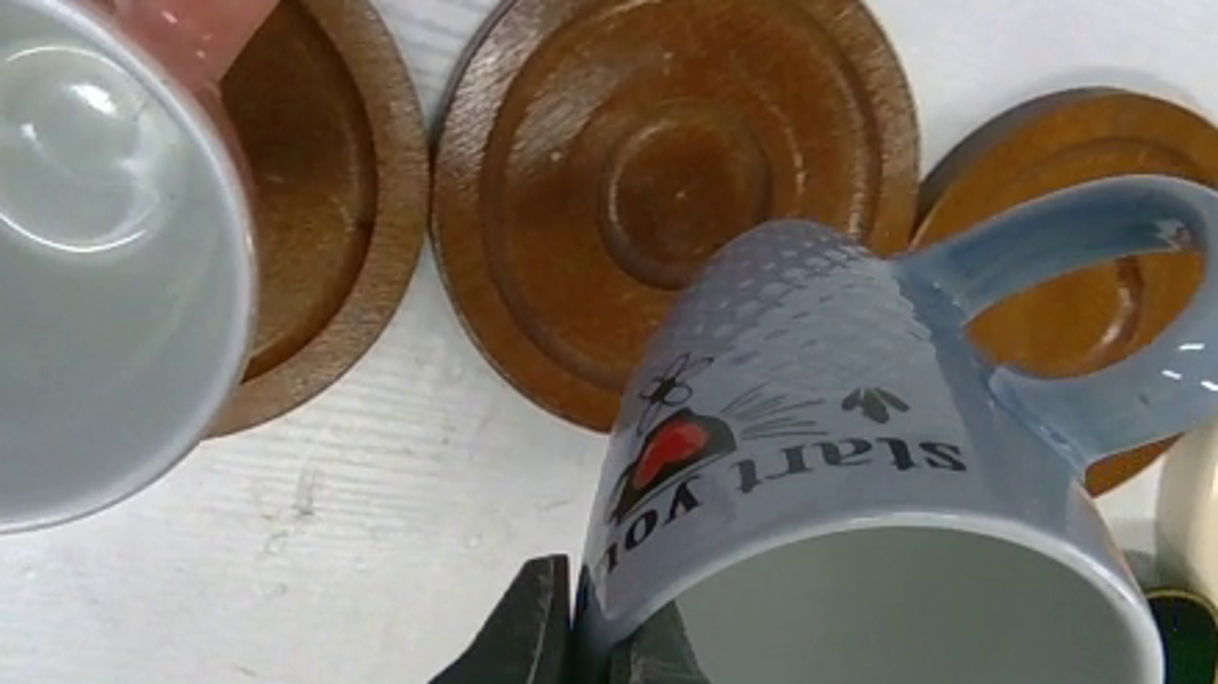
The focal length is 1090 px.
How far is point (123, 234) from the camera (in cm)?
21.2
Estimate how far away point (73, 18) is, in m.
0.116
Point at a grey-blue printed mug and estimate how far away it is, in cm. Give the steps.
Position in the image: (798, 358)
Edge pixels: (639, 372), (1102, 523)
Size in the image = sqrt((1102 - 639)**2 + (523 - 372)**2) = 487 px
True size ~ 6.3 cm
Depth = focal length * true size / size in the image = 1090 * 6.3 / 487 = 14.1 cm
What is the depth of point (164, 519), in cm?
24.2
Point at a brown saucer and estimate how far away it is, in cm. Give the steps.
Position in the image: (682, 87)
Edge pixels: (443, 278), (874, 17)
Size in the image = sqrt((874 - 443)**2 + (278 - 17)**2) = 504 px
True size ~ 10.5 cm
Depth = focal length * true size / size in the image = 1090 * 10.5 / 504 = 22.7 cm
